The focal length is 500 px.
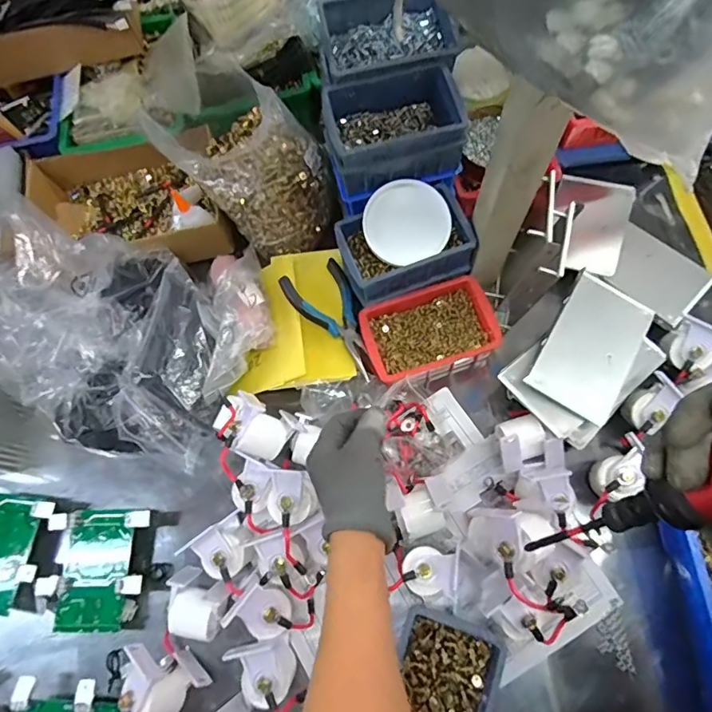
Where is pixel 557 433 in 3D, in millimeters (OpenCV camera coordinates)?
(211, 81, 519)

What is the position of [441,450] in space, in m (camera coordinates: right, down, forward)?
(0.097, 0.108, 0.567)

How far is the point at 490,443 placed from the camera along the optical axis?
570 millimetres

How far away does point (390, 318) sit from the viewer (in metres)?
0.607

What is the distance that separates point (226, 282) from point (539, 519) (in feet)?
1.354

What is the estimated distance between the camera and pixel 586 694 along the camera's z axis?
18.93 inches

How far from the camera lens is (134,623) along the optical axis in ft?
1.778

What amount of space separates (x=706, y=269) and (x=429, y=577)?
501 mm

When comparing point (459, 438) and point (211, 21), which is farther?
point (211, 21)

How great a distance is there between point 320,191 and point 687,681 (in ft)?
2.155

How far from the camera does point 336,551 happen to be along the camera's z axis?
378 mm

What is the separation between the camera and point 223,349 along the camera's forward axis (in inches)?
21.68

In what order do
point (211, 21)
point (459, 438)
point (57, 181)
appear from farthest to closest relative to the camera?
point (57, 181) > point (211, 21) > point (459, 438)

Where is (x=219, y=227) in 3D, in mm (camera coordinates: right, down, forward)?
(-180, -169, 651)

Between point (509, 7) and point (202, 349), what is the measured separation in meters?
0.448

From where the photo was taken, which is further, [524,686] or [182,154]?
[182,154]

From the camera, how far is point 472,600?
513 millimetres

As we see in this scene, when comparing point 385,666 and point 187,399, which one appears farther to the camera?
point 187,399

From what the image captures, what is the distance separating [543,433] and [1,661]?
2.078 feet

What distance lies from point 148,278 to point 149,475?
0.779 ft

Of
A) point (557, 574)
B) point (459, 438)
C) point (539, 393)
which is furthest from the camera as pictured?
point (459, 438)

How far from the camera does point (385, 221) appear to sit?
1.875 feet

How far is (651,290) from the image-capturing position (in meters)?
0.616
